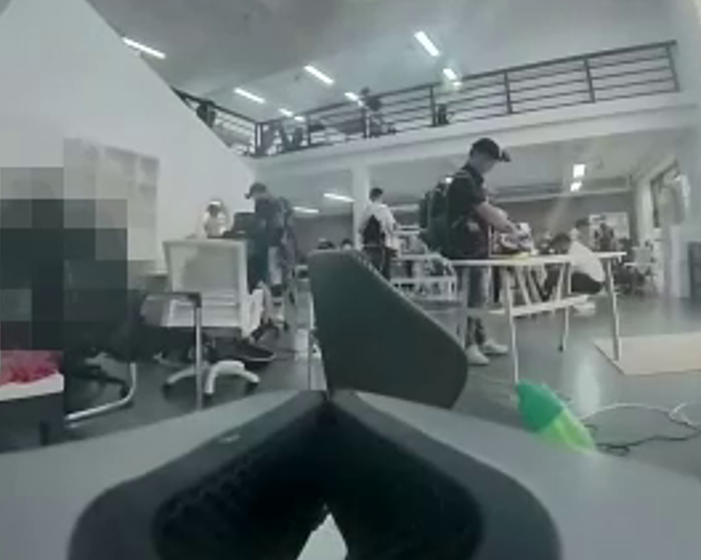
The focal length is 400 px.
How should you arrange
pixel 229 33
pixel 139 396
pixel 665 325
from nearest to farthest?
pixel 139 396
pixel 665 325
pixel 229 33

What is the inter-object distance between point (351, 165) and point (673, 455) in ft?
19.05

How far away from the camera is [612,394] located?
2.06 meters

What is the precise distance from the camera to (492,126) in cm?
518.0

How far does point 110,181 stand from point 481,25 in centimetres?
567.3

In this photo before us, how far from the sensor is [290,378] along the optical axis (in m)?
2.54

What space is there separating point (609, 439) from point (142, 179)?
173.19 inches

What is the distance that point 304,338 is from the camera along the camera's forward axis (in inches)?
145.01

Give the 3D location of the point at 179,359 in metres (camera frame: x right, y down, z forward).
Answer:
(-1.218, 0.601, 2.796)

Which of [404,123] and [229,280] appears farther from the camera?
[404,123]

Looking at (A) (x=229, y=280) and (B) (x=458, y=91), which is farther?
(B) (x=458, y=91)

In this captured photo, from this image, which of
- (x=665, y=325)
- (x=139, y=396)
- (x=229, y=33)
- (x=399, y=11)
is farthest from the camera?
(x=229, y=33)

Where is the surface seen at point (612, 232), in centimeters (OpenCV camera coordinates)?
(397.1, -59.1, 551.6)

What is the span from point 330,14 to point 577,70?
427.5cm

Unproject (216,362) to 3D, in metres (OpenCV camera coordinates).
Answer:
(-0.843, 0.540, 2.517)

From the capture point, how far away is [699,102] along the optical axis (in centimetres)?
361.3

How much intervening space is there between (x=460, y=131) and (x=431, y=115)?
0.84 meters

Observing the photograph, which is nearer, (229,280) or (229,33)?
(229,280)

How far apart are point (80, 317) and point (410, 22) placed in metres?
6.34

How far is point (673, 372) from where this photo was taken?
7.141 ft

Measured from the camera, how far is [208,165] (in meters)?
4.89

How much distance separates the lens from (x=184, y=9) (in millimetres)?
5846

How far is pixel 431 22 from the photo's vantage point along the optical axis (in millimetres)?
5521
